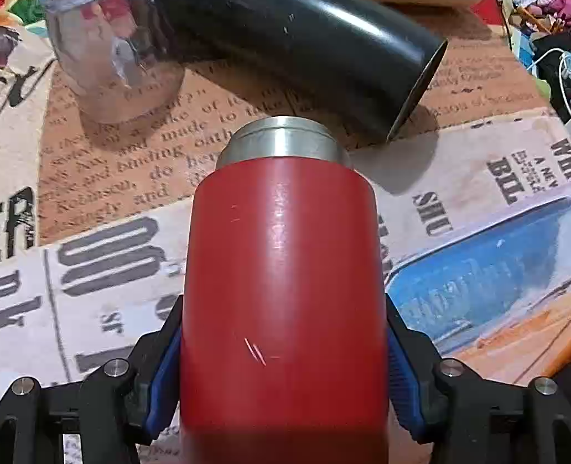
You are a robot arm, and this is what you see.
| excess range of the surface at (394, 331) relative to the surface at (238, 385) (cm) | 2 |
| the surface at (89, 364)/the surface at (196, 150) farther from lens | surface at (196, 150) |
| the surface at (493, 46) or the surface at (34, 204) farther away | surface at (493, 46) |
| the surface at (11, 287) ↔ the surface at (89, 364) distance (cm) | 7 |
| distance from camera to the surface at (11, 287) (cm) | 14 |
